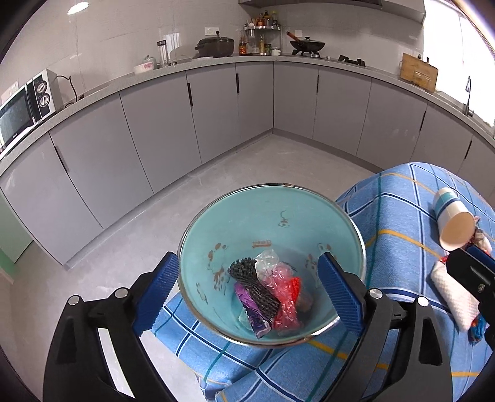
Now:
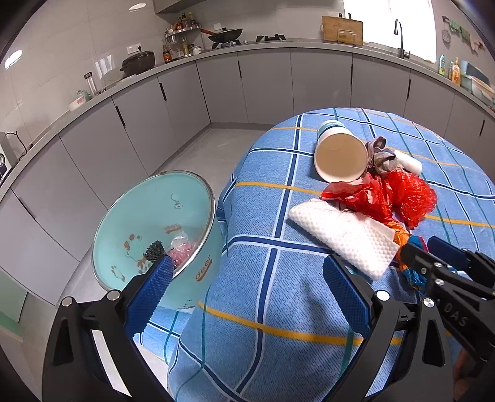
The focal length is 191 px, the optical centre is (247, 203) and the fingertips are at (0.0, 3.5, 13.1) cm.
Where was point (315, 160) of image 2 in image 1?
[441, 227]
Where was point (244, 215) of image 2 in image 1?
[399, 268]
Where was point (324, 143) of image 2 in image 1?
[456, 217]
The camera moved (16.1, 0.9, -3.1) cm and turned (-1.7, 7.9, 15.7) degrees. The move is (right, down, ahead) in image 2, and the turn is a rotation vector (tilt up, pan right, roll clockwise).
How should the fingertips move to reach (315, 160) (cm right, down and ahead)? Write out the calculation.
Match in image 1: (441, 227)
Lens distortion: too large to triangulate
Depth: about 21.6 cm
Right of the camera: about 8.1 cm
Down from the camera: about -5.3 cm
From the fingertips = (right, down, depth) - fingertips = (8.1, -5.3, 21.6) - (0.0, 3.5, 13.1) = (8.1, -8.8, 8.5) cm
Would the fingertips close on that exact spot? no
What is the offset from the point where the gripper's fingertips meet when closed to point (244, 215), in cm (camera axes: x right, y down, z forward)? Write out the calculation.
Match in image 1: (399, 268)
Lens distortion: too large to triangulate
Depth: about 20.8 cm
Right of the camera = (x - centre x) * depth / focal length = (244 - 247) * 20.8 / 191 = -0.3 cm
Down from the camera = (y - centre y) * depth / focal length = (215 - 203) * 20.8 / 191 = 1.3 cm
From the fingertips = (right, down, depth) - fingertips = (-0.3, 1.3, 20.8) - (0.0, 3.5, 13.1) = (-0.3, -2.2, 7.7) cm
Would the fingertips close on that exact spot? no
